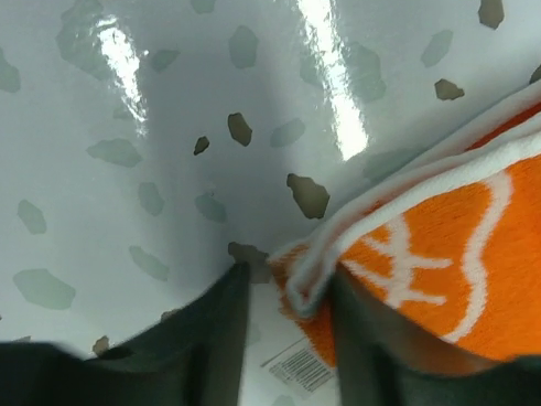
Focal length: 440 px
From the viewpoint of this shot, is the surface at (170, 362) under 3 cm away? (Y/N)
N
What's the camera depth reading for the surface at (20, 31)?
~11.1 cm
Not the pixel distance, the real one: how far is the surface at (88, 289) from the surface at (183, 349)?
~8.6 cm
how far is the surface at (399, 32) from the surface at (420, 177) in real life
~4.4 cm
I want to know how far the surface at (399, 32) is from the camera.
~12.2 cm
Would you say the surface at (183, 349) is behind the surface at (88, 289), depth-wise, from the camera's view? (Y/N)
N
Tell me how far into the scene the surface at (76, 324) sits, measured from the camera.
~15.3 cm
